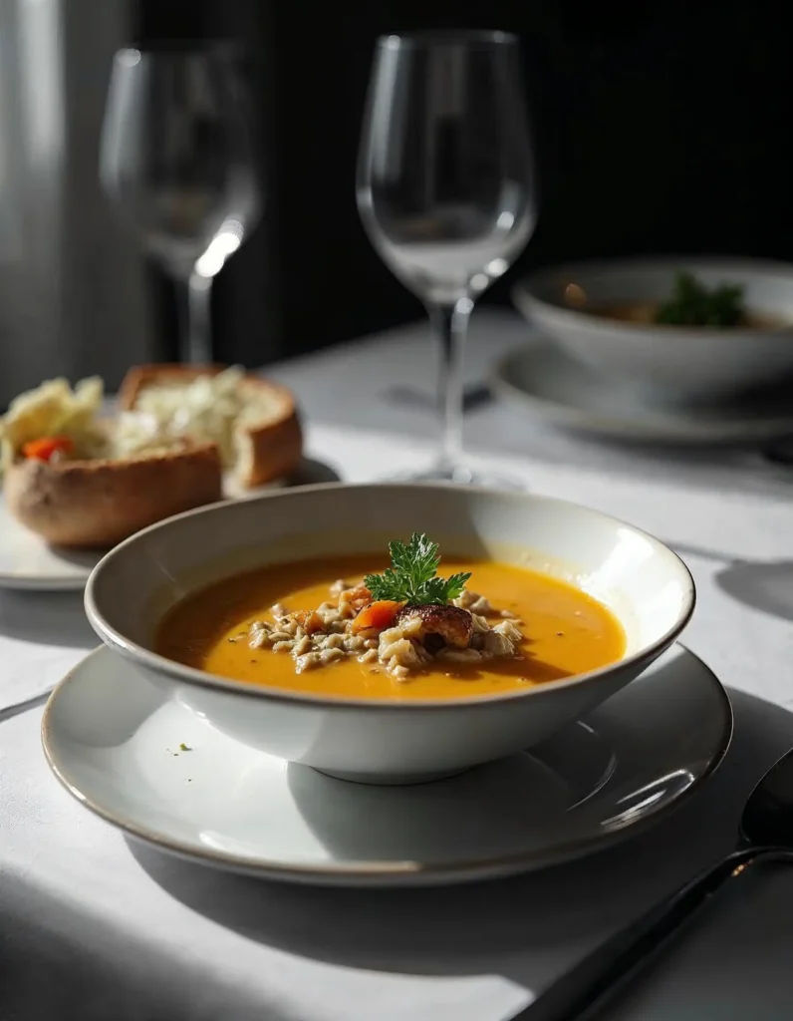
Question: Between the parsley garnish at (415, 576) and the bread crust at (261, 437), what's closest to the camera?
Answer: the parsley garnish

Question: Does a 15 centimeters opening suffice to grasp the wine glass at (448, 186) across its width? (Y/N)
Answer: Y

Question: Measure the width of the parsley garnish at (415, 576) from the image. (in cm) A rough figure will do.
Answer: approximately 4 centimeters

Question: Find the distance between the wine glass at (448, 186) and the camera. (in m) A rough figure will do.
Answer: approximately 0.99 meters

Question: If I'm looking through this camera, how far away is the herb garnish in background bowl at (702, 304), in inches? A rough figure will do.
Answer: approximately 45 inches

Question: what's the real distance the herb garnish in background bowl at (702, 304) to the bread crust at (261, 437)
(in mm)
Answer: approximately 325 millimeters

